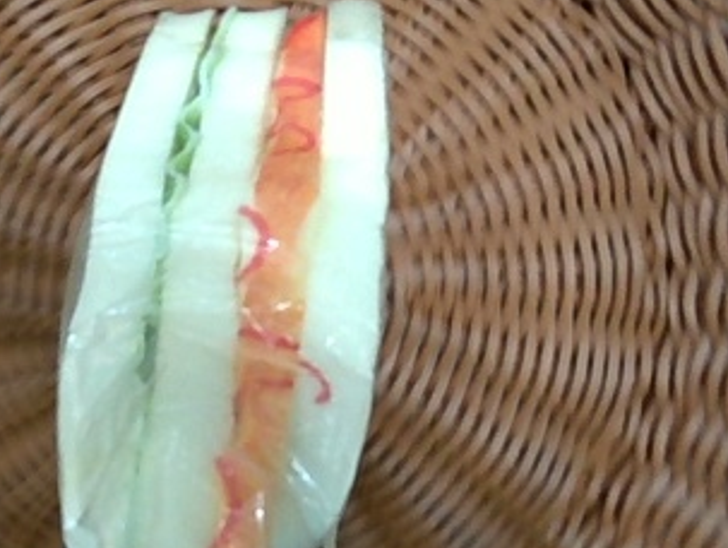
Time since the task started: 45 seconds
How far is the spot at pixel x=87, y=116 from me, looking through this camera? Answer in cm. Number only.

23.0

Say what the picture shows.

The picture shows a plastic-wrapped sandwich with white bread and colorful fillings resting on brown wicker.

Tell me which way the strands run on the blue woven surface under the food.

The woven surface is brown, not blue, and its strands curve in rows that fan outward.

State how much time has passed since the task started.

45 seconds have passed since the task started.

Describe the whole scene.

A sandwich in clear plastic wrap lies on a brown woven wicker surface. It has white bread with a thin green layer on one side and an orange filling with thin red strands on the other. The wicker fills the rest of the view, and no gripper fingers are visible.

